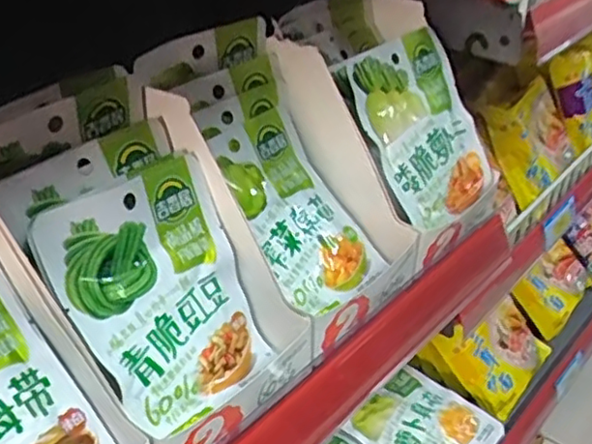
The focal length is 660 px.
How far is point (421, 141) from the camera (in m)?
0.455
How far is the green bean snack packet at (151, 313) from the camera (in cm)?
35.9
